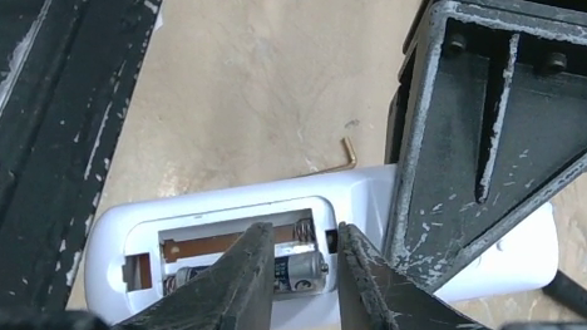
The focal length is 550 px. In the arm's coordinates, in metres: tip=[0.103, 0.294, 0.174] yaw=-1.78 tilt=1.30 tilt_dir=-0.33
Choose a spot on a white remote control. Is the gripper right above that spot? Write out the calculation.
White remote control: pixel (111, 252)
Going straight down, the gripper lands at: (289, 246)
Gap right in the image ≈ -0.048 m
Gap up in the image ≈ -0.002 m
Image right, in the arm's axes = (cos(yaw), sin(yaw)) = (cos(-1.78), sin(-1.78)) = (-0.208, -0.978)
Image up, in the arm's axes = (-sin(yaw), cos(yaw)) = (0.978, -0.208)
Move = gap right × image right + gap up × image up = -0.048 × (-0.208, -0.978) + (-0.002) × (0.978, -0.208) = (0.008, 0.047) m
New position = tip + move = (0.103, 0.294) + (0.008, 0.047) = (0.111, 0.341) m
Length of the move = √(0.008² + 0.047²) = 0.048 m
Lined up (within 0.02 m)? 0.048 ≥ 0.02, so no
